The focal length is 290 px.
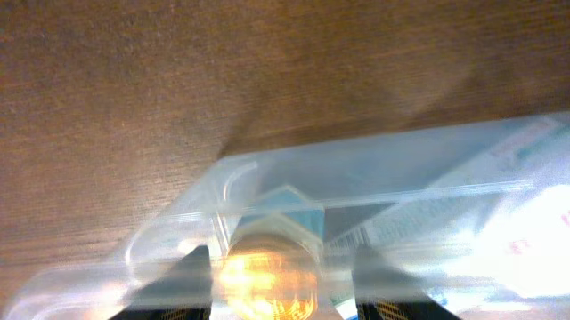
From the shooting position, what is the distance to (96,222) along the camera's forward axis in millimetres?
184

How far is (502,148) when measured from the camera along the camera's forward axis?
0.133 meters

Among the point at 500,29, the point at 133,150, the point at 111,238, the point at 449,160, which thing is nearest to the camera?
the point at 500,29

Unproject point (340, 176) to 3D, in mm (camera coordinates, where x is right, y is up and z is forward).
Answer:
(28, -8, 147)

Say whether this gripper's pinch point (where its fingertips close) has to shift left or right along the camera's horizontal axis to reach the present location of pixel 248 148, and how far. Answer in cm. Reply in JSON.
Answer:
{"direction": "left", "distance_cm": 1.9}

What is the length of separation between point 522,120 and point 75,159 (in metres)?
0.233

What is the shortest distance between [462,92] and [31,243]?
278 mm

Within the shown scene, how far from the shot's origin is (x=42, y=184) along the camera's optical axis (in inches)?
6.99

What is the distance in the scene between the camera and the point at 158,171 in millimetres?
163

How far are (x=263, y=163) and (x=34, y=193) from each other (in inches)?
5.96

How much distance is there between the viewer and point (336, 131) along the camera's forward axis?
0.466 feet

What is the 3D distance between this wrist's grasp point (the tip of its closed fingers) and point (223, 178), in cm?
7.5

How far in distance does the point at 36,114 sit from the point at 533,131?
9.96 inches

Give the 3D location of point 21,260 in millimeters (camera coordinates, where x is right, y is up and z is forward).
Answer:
(-190, -72, 205)

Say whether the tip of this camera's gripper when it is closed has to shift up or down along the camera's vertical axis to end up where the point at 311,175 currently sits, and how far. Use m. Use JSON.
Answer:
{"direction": "up", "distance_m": 0.026}

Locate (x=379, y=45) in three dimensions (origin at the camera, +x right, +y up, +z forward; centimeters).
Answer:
(4.1, 5.0, 12.5)

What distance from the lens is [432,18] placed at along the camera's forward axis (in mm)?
119

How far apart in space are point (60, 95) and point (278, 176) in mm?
125

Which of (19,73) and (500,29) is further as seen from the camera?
(19,73)

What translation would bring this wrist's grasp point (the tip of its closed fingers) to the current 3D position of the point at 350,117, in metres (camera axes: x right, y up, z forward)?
(0.032, 0.054, 0.044)

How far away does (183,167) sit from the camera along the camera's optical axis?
0.161 metres

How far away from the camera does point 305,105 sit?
139mm

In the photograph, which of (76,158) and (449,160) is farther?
(76,158)

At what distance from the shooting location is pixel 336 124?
14.1 cm

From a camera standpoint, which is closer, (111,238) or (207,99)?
(207,99)

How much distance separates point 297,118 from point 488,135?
8.9 centimetres

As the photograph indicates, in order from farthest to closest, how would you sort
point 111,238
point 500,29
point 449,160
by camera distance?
point 111,238, point 449,160, point 500,29
